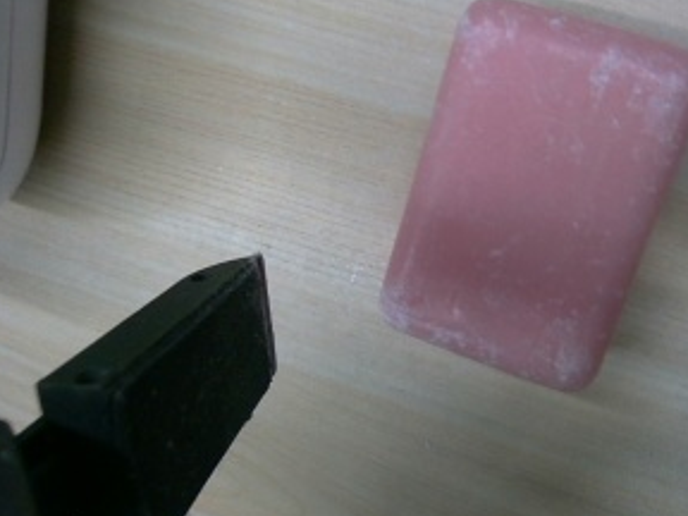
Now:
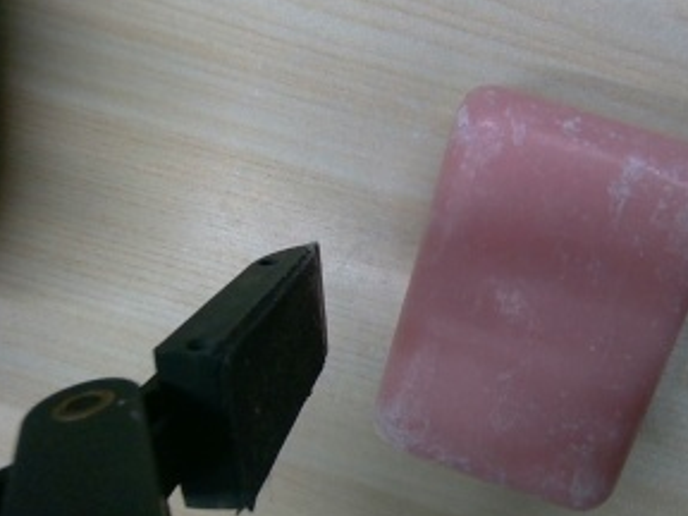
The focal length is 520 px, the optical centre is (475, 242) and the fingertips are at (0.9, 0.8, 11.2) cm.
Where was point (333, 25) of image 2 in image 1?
out of view
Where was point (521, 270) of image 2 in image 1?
[512, 153]
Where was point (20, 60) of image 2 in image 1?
[87, 0]
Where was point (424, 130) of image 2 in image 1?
[434, 56]
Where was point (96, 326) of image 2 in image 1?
[138, 242]
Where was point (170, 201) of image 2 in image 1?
[209, 125]
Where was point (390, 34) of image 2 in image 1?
out of view
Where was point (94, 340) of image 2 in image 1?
[136, 255]
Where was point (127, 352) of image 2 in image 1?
[163, 265]
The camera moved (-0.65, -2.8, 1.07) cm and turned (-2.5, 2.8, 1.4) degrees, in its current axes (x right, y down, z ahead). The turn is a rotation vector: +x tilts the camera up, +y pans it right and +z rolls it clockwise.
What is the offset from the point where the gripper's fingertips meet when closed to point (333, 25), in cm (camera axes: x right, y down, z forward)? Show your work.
Same point in image 1: out of view, so can't triangulate
Estimated depth ≈ 11.9 cm
Right of the camera = (x - centre x) * depth / focal length = (333 - 475) * 11.9 / 520 = -3.2 cm
Down from the camera = (y - centre y) * depth / focal length = (25 - 242) * 11.9 / 520 = -5.0 cm
From the fingertips = (right, down, depth) - fingertips = (-3.2, -5.0, 11.9) - (0.9, 0.8, 11.2) = (-4.1, -5.8, 0.7) cm
If I closed now, would that point be between the fingertips? no
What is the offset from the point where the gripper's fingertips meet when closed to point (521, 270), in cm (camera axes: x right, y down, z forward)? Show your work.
Same point in image 1: (512, 153)
Lens distortion: small
Corrected for the turn = (512, 153) rotated by (2.5, -2.8, -1.4) degrees = (484, 129)
Shift in y = 129 - 270 = -141 px
Pixels from centre = 129 - 242 = -113 px
Depth = (focal length * move down - pixels from centre * move ahead) / shift = (520 * (-2.8) - (-113) * 1.07) / (-141) = (-1456 - (-120.91)) / (-141) = -1335.09 / (-141) = 9.5 cm
Right of the camera = (x - centre x) * depth / focal length = (521 - 475) * 9.5 / 520 = 0.8 cm
Down from the camera = (y - centre y) * depth / focal length = (270 - 242) * 9.5 / 520 = 0.5 cm
From the fingertips = (right, down, depth) - fingertips = (0.8, 0.5, 9.5) - (0.9, 0.8, 11.2) = (-0.1, -0.3, -1.7) cm
If I closed now, would that point be between the fingertips? yes
